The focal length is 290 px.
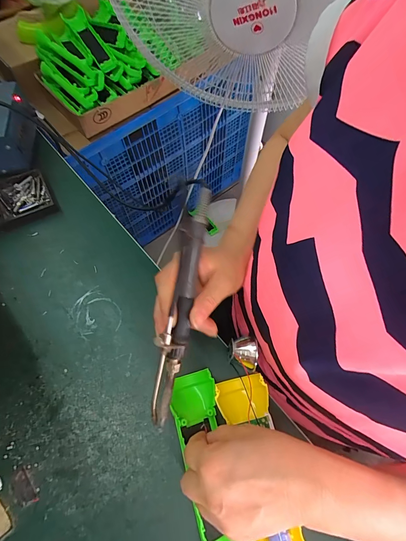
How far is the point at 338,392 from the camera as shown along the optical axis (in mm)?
194

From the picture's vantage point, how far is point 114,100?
2.162ft

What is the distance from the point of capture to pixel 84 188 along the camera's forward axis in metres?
0.421

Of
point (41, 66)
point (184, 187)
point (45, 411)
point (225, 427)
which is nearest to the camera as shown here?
point (225, 427)

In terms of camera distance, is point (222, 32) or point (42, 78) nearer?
point (222, 32)

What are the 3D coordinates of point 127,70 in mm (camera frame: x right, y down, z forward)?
(-178, -469, 667)

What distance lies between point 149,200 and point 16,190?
0.615m

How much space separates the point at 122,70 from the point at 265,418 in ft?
2.492

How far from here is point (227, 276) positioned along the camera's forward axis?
0.858 feet

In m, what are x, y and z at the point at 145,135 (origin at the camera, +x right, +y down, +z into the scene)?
(-0.159, -0.372, 0.782)

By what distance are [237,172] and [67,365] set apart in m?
1.186

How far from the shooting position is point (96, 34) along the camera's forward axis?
25.41 inches

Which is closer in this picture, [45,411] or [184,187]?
[45,411]

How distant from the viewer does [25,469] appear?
274 millimetres

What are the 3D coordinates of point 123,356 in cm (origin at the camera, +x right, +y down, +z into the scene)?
(-9.0, 9.7, 32.2)

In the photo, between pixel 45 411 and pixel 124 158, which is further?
pixel 124 158

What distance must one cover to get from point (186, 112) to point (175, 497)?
34.78 inches

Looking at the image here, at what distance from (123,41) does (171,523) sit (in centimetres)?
85.3

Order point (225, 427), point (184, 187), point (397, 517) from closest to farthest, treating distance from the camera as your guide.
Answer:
point (397, 517) < point (225, 427) < point (184, 187)

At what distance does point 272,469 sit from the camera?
19.7 centimetres

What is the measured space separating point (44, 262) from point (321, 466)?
36.2cm

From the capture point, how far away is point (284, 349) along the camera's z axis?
0.215 metres

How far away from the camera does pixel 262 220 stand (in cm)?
25.4
